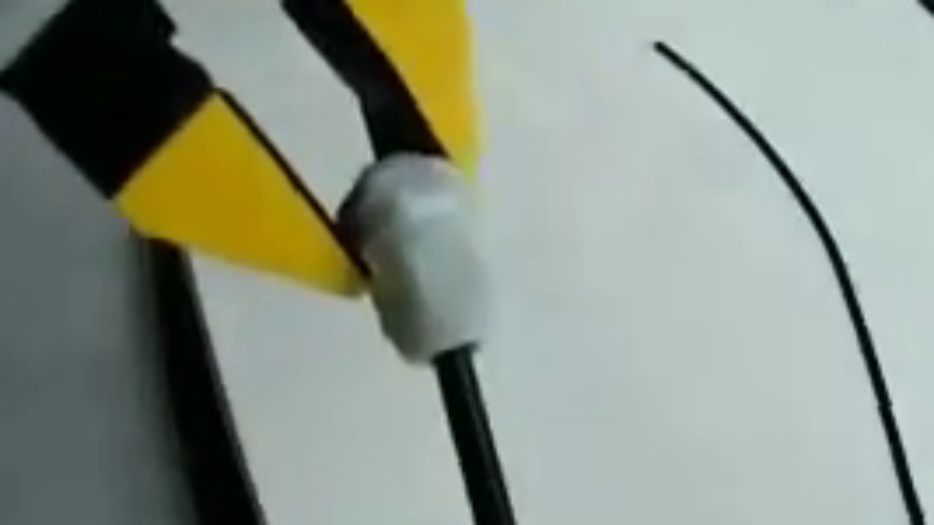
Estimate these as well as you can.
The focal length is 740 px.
(1) Before I do anything, I need to know how wide the gland is.
Solution: The real-world width of the gland is close to 1.8 cm.
(2) Longest visible extent of the gland?
Solution: The actual length of the gland is close to 3.1 cm.
(3) What's the range from the camera to the gland?
Solution: The camera's distance to the gland comes out to 10.5 cm.
